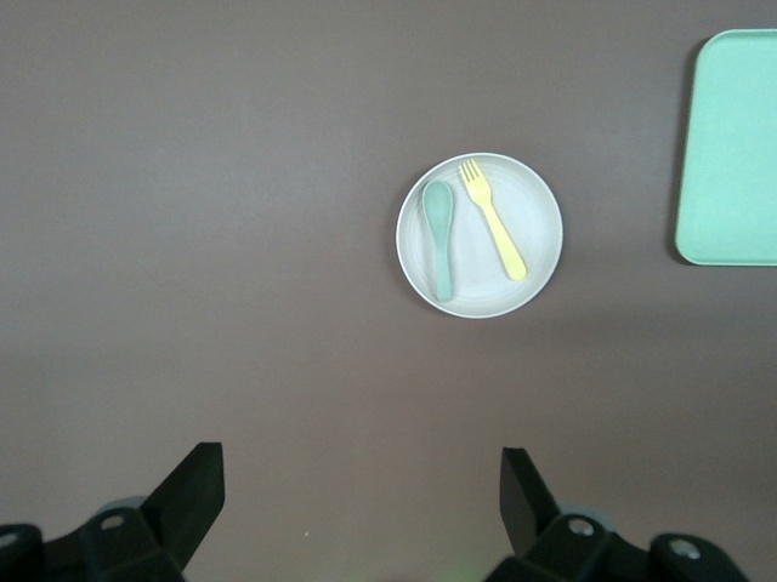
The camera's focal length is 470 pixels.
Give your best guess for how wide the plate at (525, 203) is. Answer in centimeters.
20.2cm.
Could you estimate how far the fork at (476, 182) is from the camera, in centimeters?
57.4cm.
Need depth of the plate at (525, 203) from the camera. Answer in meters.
0.577m.
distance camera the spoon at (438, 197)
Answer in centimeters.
57.0cm.
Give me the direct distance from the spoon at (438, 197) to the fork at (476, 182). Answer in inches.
2.0in.
